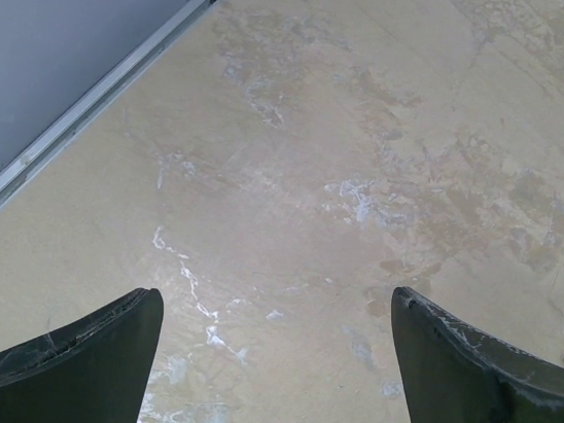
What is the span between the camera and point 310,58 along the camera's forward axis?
1.360 feet

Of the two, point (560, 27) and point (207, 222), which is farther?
point (560, 27)

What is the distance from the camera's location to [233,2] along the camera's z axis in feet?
1.395

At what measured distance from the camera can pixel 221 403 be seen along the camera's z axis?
0.320 metres

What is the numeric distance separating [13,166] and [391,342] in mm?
342

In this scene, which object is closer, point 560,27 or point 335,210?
point 335,210

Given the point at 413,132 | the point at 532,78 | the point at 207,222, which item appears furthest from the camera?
the point at 532,78

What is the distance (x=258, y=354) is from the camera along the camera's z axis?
33.2cm

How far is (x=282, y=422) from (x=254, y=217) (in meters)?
0.158

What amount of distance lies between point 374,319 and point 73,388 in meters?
0.288

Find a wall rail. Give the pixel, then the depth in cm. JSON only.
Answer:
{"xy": [51, 142], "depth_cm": 37.8}

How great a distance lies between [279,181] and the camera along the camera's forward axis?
1.231ft

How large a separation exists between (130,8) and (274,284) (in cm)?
27.4

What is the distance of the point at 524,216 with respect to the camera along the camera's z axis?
38.8cm

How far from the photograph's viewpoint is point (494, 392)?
0.071 metres

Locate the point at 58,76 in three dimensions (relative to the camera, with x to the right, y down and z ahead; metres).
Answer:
(-0.189, -0.113, 0.381)

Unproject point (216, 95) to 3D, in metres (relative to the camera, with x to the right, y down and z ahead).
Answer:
(-0.057, -0.102, 0.393)

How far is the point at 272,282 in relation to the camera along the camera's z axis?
349 millimetres
